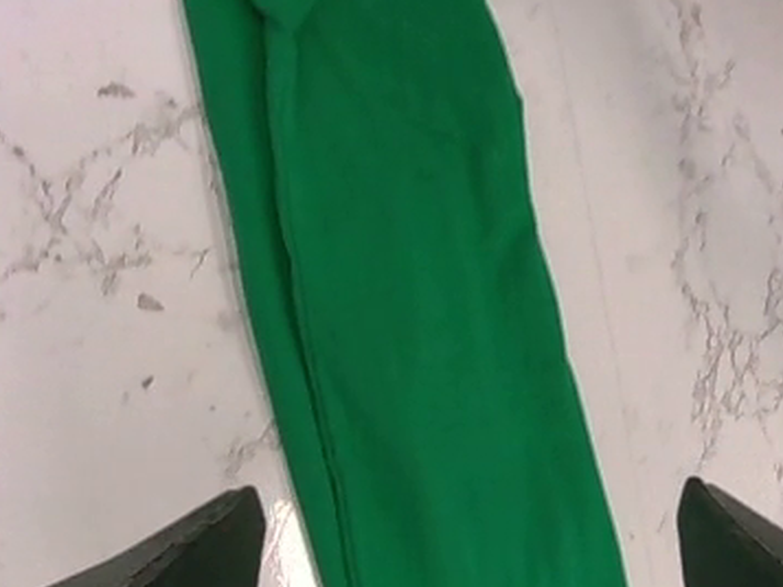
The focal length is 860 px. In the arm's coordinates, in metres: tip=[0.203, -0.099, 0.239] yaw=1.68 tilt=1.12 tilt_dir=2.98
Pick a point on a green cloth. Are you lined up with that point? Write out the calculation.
Green cloth: pixel (362, 108)
Going straight down, the gripper lands at: (200, 529)
Error right in the picture ≈ 0.064 m
Error up in the picture ≈ 0.197 m
Picture right, in the arm's axes = (cos(yaw), sin(yaw)) = (cos(1.68), sin(1.68)) = (-0.109, 0.994)
Picture up, in the arm's axes = (-sin(yaw), cos(yaw)) = (-0.994, -0.109)
Move = error right × picture right + error up × picture up = 0.064 × (-0.109, 0.994) + 0.197 × (-0.994, -0.109) = (-0.203, 0.042) m
Goal = tip + move = (0.203, -0.099) + (-0.203, 0.042) = (0.000, -0.057) m
Length of the move = √((-0.203)² + 0.042²) = 0.207 m
Lined up (within 0.02 m)? 0.207 ≥ 0.02, so no
